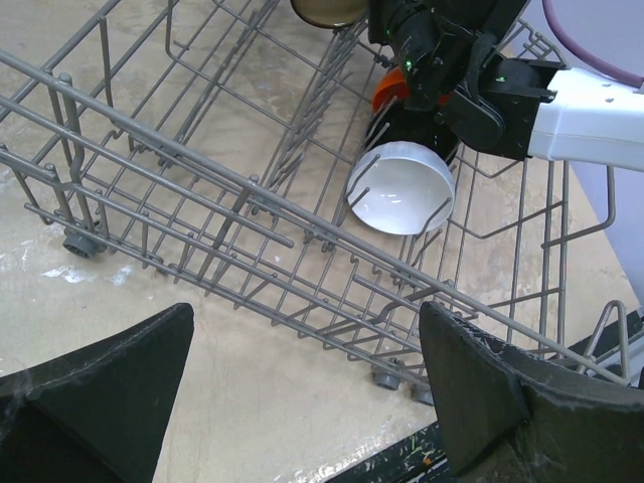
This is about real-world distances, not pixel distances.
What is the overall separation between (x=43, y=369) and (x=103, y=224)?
12.22 inches

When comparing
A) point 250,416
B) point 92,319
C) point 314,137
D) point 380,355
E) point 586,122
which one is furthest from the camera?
point 314,137

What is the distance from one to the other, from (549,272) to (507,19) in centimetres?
44.9

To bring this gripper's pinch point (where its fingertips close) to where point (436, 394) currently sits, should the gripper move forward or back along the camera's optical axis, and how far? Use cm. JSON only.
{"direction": "back", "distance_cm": 2.2}

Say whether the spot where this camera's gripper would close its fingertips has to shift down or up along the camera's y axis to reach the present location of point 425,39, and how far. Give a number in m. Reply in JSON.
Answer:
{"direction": "up", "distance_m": 0.196}

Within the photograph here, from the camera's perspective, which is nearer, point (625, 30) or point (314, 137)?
point (314, 137)

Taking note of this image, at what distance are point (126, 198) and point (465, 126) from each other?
0.331 meters

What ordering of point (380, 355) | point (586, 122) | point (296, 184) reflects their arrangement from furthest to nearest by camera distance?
point (296, 184)
point (380, 355)
point (586, 122)

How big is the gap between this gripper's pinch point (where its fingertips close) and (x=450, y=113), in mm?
253

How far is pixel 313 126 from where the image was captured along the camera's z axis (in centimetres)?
51.1

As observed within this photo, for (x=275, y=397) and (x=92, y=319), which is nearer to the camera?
(x=92, y=319)

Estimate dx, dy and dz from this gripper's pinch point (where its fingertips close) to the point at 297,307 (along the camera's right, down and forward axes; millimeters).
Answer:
(-24, 43, 282)

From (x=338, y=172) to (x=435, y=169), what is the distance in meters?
0.138

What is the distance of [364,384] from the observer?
1.418 ft

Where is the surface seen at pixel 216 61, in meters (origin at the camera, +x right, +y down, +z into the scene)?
(-0.140, -0.232, 0.493)

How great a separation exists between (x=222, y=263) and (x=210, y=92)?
21.9 cm

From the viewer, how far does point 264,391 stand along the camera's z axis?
387 mm

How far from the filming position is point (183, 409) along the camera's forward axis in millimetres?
354

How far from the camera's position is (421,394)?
1.441 ft

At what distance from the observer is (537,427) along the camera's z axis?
66 millimetres

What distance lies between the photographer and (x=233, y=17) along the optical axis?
52.8 cm

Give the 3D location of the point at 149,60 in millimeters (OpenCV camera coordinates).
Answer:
(-209, -217, 456)

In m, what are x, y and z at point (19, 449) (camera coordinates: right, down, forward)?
(-0.051, 0.034, 0.065)

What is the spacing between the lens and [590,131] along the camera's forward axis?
11.29 inches

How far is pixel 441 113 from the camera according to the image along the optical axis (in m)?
0.334

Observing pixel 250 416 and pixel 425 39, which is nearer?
pixel 425 39

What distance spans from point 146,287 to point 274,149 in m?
0.220
